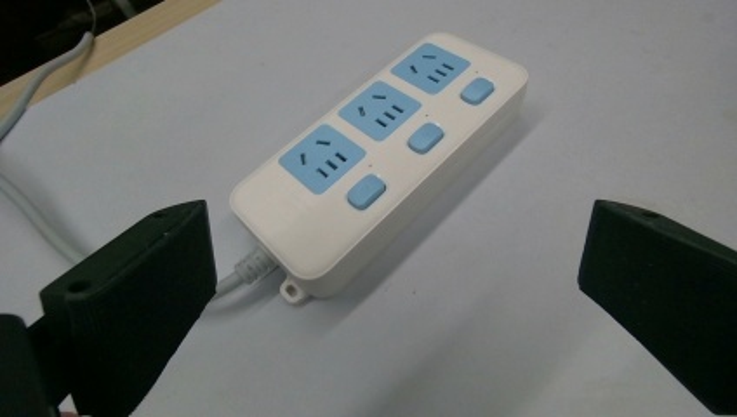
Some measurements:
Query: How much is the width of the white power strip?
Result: 7.5 centimetres
